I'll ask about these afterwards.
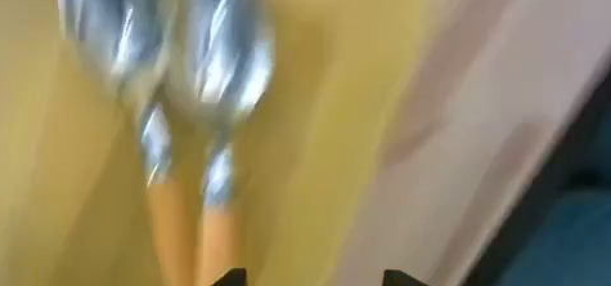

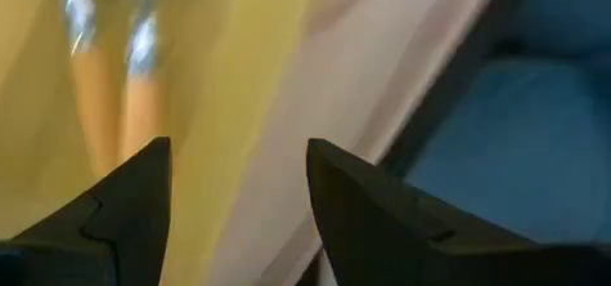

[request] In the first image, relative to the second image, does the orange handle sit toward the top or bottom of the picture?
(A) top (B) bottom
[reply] B
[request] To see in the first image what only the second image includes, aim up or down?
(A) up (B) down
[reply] B
